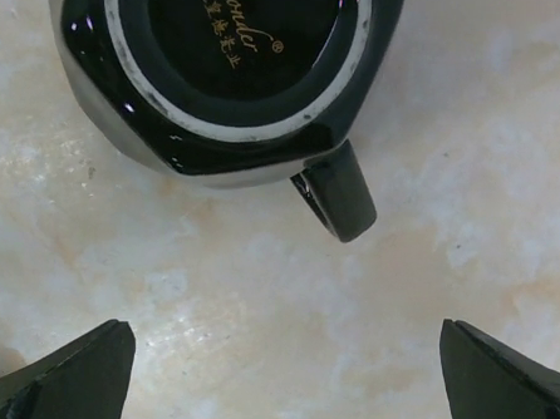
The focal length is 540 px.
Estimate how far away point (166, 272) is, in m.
0.224
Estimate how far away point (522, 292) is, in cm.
25.8
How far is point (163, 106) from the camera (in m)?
0.097
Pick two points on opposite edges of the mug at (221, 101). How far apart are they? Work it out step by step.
True size ≈ 5.8 cm
Edge pixels: (79, 101), (362, 101)
Size in pixels = 362 − 79 = 283 px
